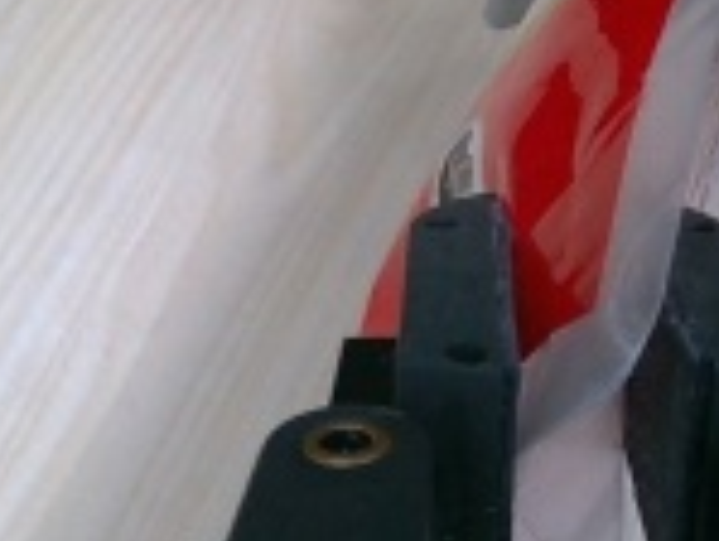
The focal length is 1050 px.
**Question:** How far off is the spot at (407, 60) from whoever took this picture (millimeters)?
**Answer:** approximately 396 mm

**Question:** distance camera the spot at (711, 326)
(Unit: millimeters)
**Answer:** approximately 86 mm

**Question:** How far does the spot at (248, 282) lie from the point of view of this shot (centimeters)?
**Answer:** approximately 36 cm

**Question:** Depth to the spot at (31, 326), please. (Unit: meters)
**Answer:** approximately 0.35 m

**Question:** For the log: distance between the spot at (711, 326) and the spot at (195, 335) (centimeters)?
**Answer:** approximately 28 cm

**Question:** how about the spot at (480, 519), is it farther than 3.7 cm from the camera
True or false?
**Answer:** true

